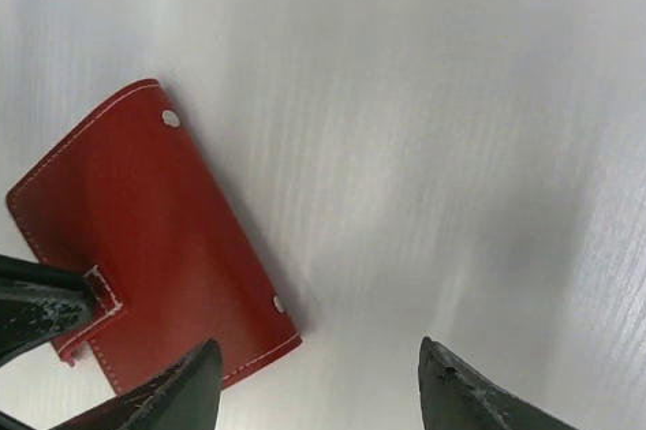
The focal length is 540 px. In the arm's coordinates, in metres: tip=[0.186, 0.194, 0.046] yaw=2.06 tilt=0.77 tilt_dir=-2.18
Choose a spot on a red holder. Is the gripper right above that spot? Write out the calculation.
Red holder: at (124, 208)
Where the gripper would land: (363, 320)
Offset right in the picture ≈ -0.078 m
Offset up in the picture ≈ 0.037 m
Picture right, in the arm's axes = (cos(yaw), sin(yaw)) = (cos(2.06), sin(2.06)) = (-0.470, 0.883)
Picture up, in the arm's axes = (-sin(yaw), cos(yaw)) = (-0.883, -0.470)
Move = offset right × picture right + offset up × picture up = -0.078 × (-0.470, 0.883) + 0.037 × (-0.883, -0.470) = (0.004, -0.086) m
Goal = tip + move = (0.186, 0.194) + (0.004, -0.086) = (0.190, 0.108) m
Distance to move = √(0.004² + (-0.086)²) = 0.086 m
Lined up (within 0.02 m)? 0.086 ≥ 0.02, so no
